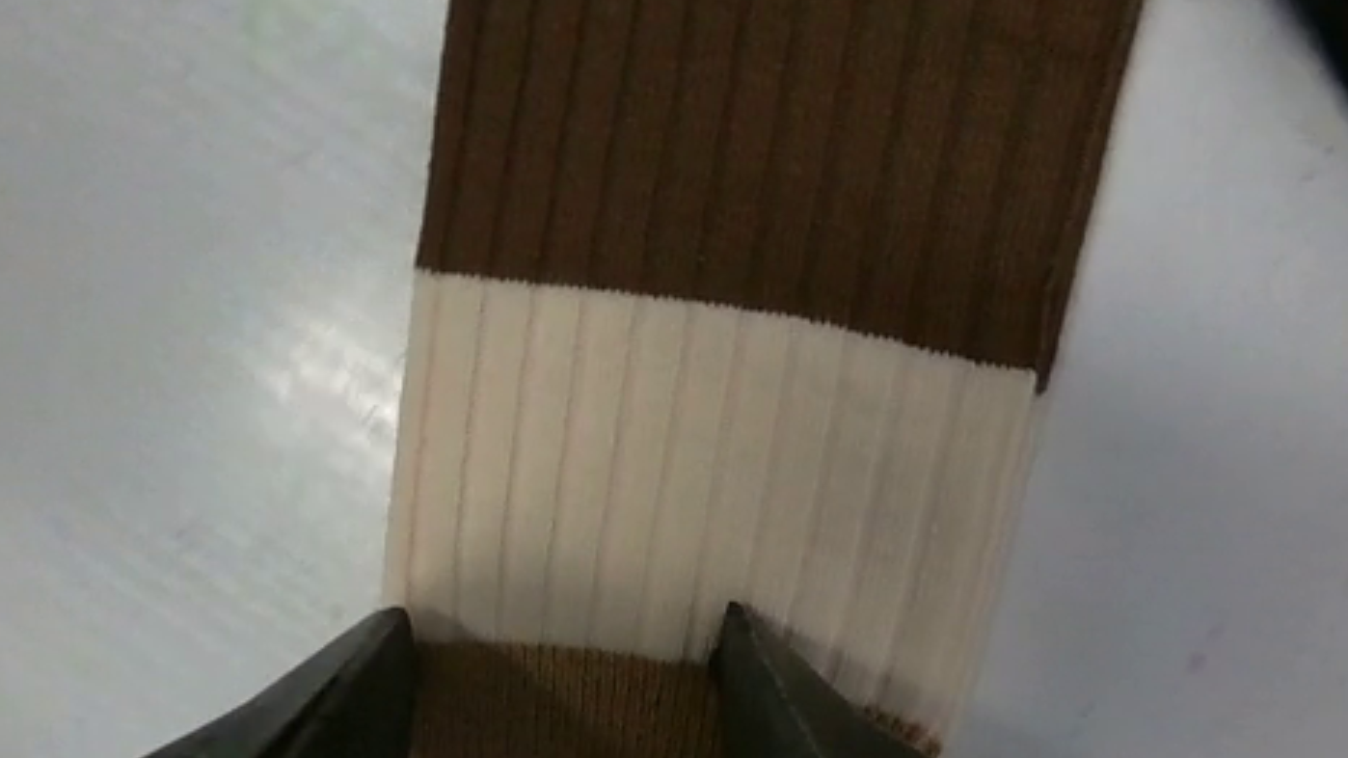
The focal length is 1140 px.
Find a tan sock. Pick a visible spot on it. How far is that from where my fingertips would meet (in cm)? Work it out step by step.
Where the fingertips would meet: pixel (561, 645), depth ≈ 14.9 cm
Tan sock: pixel (782, 73), depth ≈ 12.9 cm
Ahead = object depth - fingertip depth = 12.9 - 14.9 = -2.0 cm
Right of the fingertips ≈ 2.6 cm
Down from the fingertips ≈ -6.7 cm
Distance = √(ahead² + right² + down²) = √((-2.0)² + 2.6² + (-6.7)²) = 7.5 cm
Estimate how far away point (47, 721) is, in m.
0.169
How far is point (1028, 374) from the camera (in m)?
0.133
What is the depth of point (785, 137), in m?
0.130
